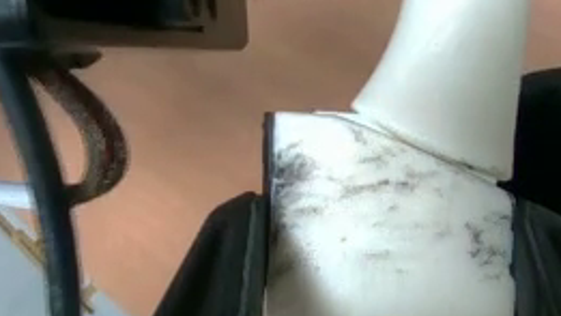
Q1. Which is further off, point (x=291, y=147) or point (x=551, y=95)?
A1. point (x=551, y=95)

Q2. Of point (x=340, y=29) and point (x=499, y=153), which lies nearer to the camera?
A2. point (x=499, y=153)

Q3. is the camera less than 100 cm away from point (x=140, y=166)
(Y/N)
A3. Y

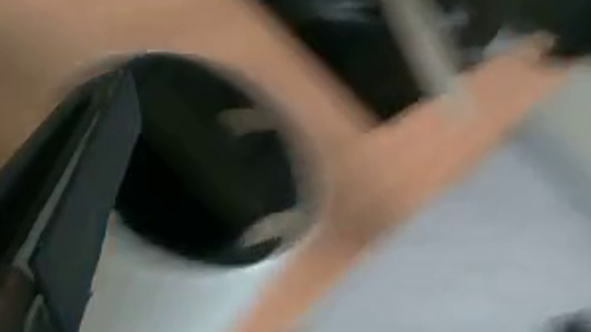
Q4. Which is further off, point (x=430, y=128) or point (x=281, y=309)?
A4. point (x=430, y=128)

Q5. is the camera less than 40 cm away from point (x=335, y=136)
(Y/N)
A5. N

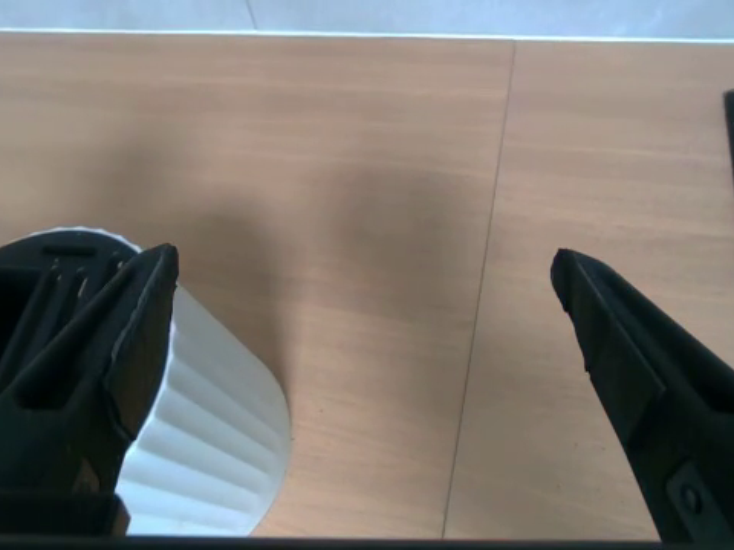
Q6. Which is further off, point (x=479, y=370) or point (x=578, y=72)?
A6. point (x=578, y=72)

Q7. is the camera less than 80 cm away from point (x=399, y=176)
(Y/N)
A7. Y

